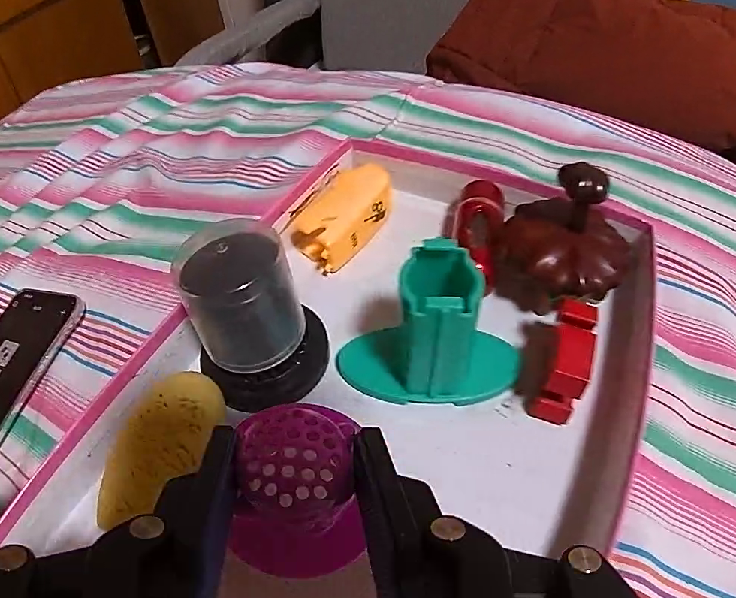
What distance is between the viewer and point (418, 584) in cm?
6.9

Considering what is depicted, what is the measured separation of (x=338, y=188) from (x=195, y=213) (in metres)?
0.104

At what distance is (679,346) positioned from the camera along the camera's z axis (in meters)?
0.198

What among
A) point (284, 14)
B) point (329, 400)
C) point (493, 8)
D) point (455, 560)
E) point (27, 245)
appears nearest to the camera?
point (455, 560)

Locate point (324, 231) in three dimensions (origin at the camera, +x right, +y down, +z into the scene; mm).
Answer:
(-21, -34, 227)

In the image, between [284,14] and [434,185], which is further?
[284,14]

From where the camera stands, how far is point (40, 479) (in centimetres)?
13.7

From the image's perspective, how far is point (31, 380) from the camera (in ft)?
0.663

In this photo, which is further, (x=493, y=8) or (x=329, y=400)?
(x=493, y=8)

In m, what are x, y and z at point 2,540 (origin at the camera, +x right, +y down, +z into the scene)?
(-0.138, 0.095, 0.119)

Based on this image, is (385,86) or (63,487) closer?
(63,487)

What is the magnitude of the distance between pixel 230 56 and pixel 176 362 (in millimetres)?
642

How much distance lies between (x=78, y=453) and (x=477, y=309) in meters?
0.161

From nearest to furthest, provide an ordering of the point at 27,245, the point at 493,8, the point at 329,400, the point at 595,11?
the point at 329,400 < the point at 27,245 < the point at 595,11 < the point at 493,8

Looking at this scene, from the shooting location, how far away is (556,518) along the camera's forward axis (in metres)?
0.148

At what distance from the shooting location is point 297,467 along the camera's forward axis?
0.352 ft

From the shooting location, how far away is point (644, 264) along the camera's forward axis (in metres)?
0.204

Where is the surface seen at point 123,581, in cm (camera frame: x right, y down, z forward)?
(-3.7, 4.5, 5.6)

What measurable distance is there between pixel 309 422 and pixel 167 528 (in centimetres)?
5.3

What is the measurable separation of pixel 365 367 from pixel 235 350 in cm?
5.5

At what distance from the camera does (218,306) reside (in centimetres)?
15.2

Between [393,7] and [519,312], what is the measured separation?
0.851 metres

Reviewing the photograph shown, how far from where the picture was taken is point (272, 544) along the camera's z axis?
0.117 metres
